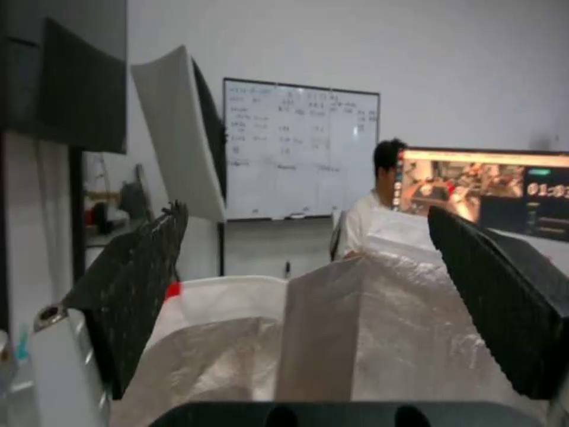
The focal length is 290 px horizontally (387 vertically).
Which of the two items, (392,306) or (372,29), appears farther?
(372,29)

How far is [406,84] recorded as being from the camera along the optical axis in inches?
121.65

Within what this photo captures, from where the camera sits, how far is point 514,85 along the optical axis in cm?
339.6

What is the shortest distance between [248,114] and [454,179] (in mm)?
1831

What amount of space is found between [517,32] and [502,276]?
4.50m

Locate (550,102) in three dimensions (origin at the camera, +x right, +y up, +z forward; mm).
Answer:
(3277, 1005, 3549)

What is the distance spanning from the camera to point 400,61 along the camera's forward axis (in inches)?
120.18

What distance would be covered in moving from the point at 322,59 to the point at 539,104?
2.83 meters

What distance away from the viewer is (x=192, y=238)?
2.73m

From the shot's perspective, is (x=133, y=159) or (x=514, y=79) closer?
(x=133, y=159)

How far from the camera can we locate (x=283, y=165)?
2.76 metres

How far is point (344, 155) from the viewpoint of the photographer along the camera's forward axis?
297.3 centimetres

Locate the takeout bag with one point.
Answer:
[367, 331]

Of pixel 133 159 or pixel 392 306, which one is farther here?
pixel 133 159

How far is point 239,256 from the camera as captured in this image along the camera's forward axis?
286.3 cm

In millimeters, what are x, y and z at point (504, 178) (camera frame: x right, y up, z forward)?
(862, 96, 1129)

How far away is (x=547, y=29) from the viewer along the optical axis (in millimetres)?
3461

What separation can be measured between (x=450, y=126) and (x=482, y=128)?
0.44 m
